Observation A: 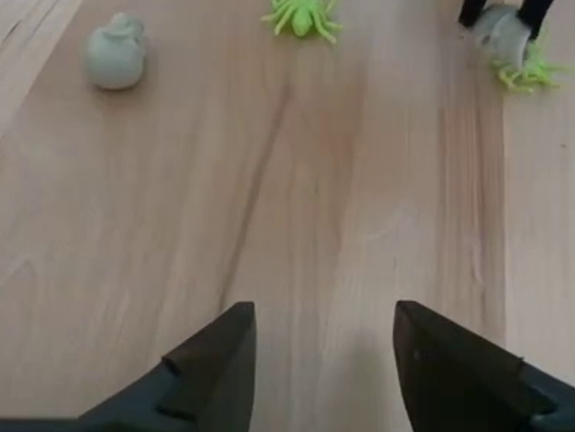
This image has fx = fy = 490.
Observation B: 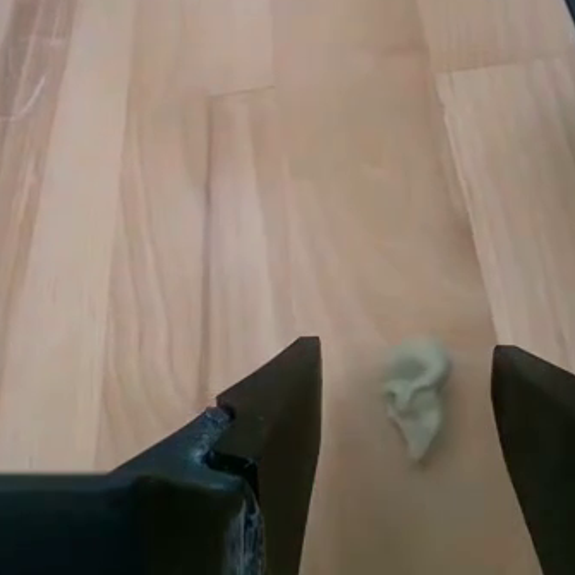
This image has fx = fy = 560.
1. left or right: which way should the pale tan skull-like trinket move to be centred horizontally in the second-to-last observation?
right
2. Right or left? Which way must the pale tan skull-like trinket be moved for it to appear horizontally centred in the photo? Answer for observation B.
left
